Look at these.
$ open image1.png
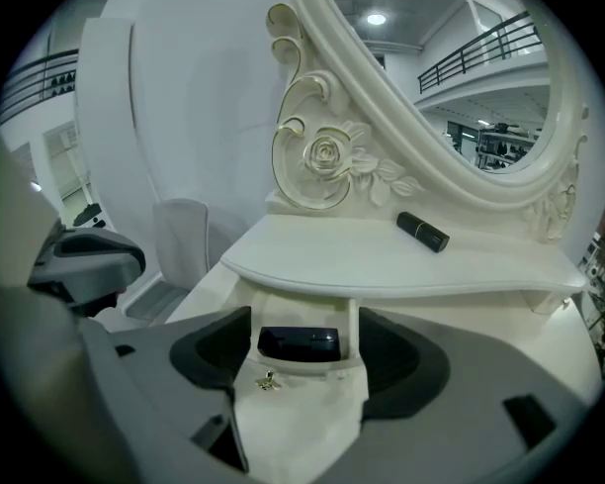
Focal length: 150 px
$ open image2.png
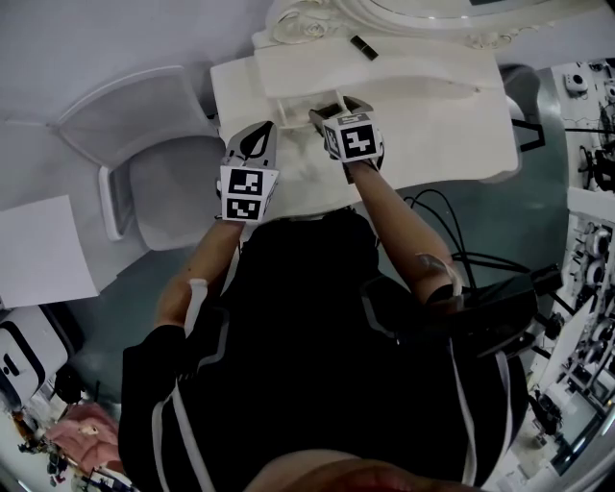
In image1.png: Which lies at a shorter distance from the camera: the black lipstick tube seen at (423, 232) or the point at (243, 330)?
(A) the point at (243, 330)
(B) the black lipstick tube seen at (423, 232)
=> A
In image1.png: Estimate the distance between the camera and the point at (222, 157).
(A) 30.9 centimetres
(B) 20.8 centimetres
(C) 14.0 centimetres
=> A
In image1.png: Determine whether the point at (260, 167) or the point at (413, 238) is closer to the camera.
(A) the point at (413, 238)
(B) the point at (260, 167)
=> A
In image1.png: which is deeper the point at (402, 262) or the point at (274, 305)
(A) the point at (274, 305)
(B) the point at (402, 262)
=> A
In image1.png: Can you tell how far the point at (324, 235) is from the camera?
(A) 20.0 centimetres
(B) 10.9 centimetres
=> A
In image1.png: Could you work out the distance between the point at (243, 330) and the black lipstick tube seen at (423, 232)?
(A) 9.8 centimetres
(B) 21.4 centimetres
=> B
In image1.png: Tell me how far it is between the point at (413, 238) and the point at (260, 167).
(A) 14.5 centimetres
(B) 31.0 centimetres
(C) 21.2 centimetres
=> B
